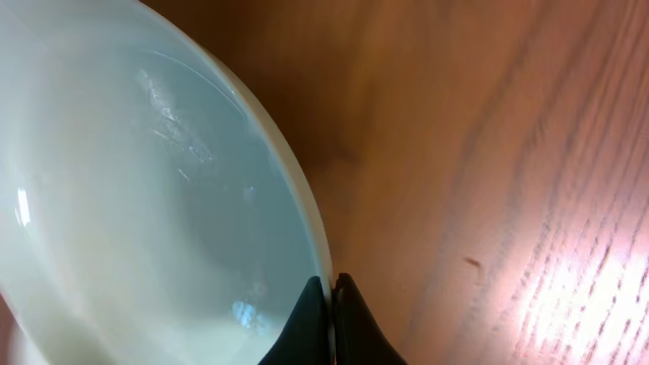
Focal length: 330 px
Behind the point at column 545, row 45, at a greater camera distance, sits the point at column 263, row 33, by 4.0 cm.
From the viewpoint of this photo, the point at column 395, row 143 is 16.3 cm away.
The camera sees the point at column 512, row 205 at a depth of 15.0 cm.
Looking through the camera, the point at column 256, row 77 is about 18.3 cm away.
Along the camera's viewing axis, the point at column 483, row 75 is 14.7 cm out.
The depth at the point at column 475, row 250 is 15.8 cm.
